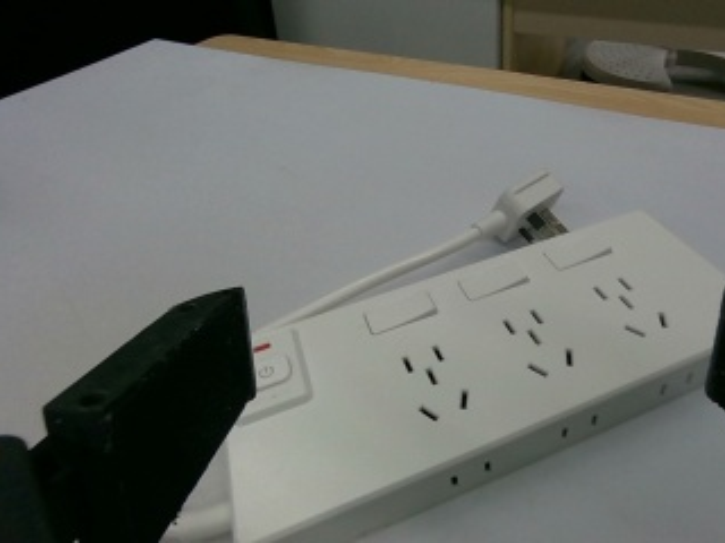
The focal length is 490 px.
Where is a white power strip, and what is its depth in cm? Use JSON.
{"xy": [436, 383], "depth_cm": 18.1}
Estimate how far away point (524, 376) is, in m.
0.18
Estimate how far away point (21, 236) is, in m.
0.32
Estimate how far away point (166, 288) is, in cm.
26.7
